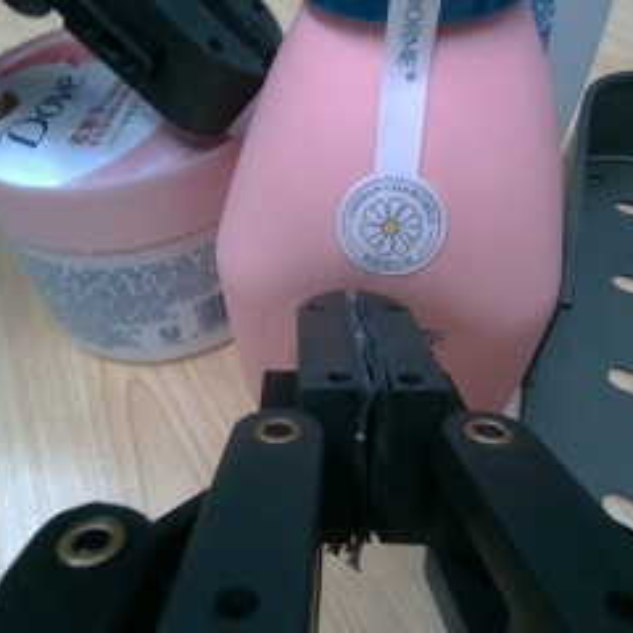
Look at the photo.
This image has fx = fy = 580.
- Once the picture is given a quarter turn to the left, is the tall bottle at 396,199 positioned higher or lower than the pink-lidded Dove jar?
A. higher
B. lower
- A.
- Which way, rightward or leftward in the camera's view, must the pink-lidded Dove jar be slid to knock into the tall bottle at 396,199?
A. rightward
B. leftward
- A.
